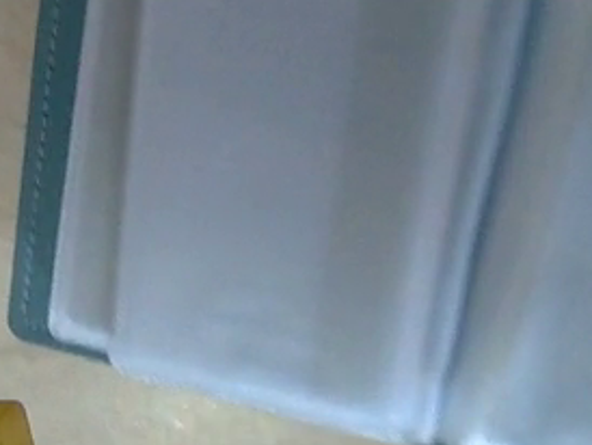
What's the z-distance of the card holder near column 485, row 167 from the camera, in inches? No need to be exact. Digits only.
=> 5
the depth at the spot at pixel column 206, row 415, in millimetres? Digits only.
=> 178
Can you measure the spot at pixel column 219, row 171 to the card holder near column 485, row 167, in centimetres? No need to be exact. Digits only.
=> 5
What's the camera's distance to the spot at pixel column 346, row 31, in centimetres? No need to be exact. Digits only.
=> 14
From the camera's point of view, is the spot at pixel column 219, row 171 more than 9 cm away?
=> Yep.
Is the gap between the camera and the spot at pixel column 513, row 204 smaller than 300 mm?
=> Yep.
